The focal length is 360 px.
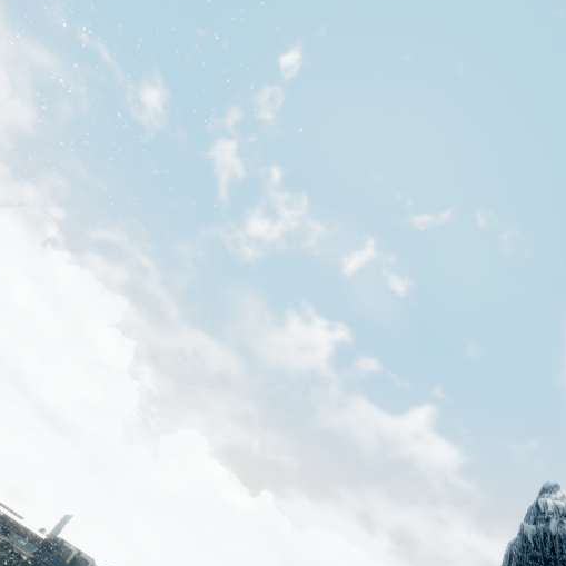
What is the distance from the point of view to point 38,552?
2909cm

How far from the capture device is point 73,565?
30617 millimetres

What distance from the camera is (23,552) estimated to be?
28317mm

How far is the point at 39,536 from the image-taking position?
30.9 meters

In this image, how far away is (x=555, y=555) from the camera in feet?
53.4

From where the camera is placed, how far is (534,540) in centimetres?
1716
